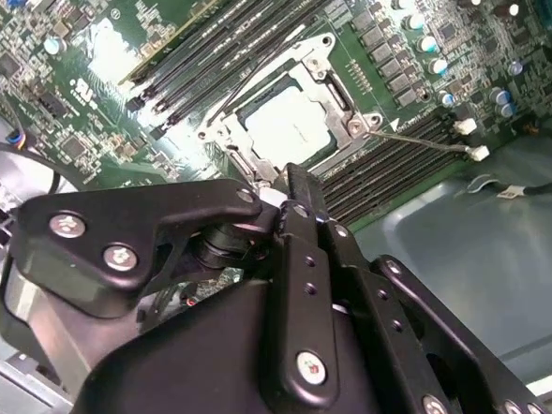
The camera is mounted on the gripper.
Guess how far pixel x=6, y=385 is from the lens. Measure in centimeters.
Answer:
22.9 centimeters
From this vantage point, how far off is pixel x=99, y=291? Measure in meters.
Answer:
0.064 meters
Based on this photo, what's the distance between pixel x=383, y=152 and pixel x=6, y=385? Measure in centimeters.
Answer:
28.2 centimeters
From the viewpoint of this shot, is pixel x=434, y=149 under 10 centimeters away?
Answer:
no
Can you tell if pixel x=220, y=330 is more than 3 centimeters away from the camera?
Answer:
yes
